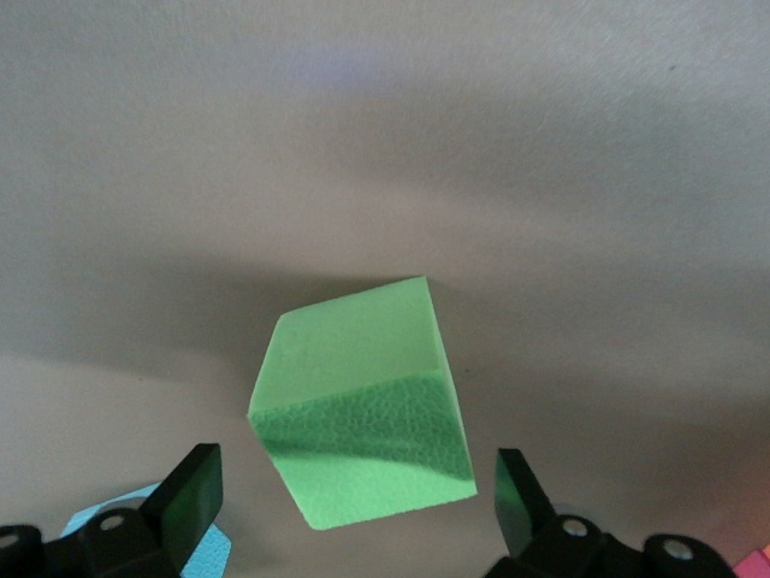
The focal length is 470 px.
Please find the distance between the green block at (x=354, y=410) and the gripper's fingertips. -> ~42 mm
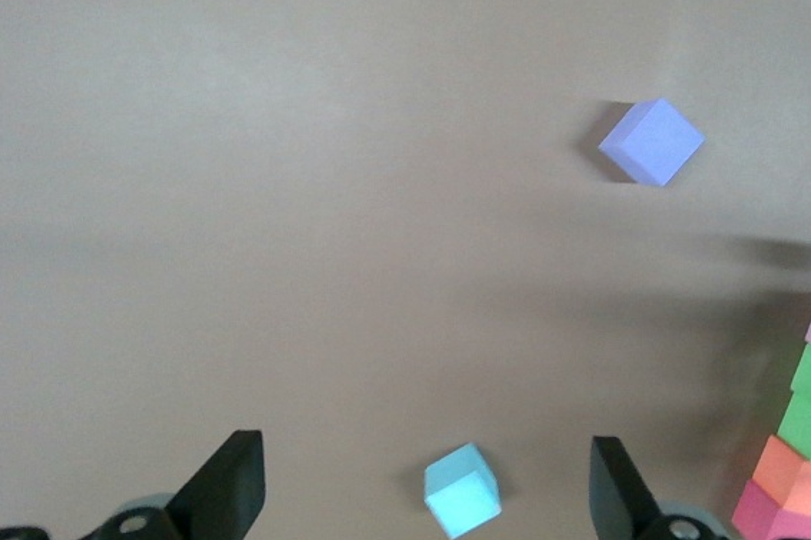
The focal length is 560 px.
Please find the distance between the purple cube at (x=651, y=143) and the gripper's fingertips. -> ~438 mm
